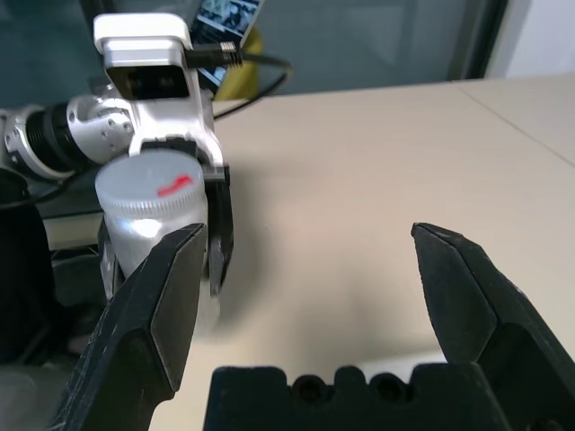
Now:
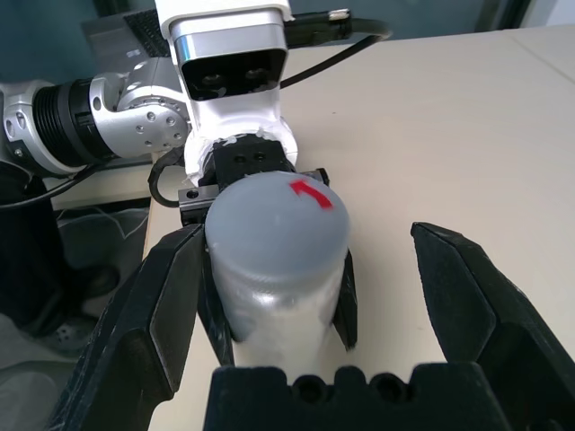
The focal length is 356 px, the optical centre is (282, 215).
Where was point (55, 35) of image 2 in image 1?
[61, 90]
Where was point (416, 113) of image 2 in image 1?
[365, 141]
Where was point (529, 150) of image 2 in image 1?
[460, 167]
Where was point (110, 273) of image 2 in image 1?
[97, 310]
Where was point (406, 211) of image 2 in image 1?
[346, 217]
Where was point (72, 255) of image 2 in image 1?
[63, 293]
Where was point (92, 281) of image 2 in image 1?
[80, 318]
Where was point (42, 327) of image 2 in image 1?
[26, 364]
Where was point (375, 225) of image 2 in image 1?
[318, 229]
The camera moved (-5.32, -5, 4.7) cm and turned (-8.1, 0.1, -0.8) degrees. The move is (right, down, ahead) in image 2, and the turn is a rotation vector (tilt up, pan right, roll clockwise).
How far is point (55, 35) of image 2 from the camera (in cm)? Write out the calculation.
In image 1: (61, 90)
Lens distortion: small
Without the rotation = (61, 90) rotated by (8.1, -0.1, 0.8) degrees = (48, 27)
Shift in y = 27 − 35 = -8 px, too small to triangulate
Depth by eye ≈ 109.3 cm
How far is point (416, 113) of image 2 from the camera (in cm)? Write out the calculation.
In image 1: (365, 141)
Lens distortion: small
Without the rotation = (365, 141) rotated by (8.1, -0.1, 0.8) degrees = (369, 88)
Shift in x = 369 − 416 = -47 px
Pixels from centre = 369 − 282 = 87 px
Depth = (focal length × move right − pixels from centre × move ahead) / shift = (356 × (-5.32) − 87 × 4.7) / (-47) = (-1893.92 − 408.9) / (-47) = -2302.82 / (-47) = 49.0 cm
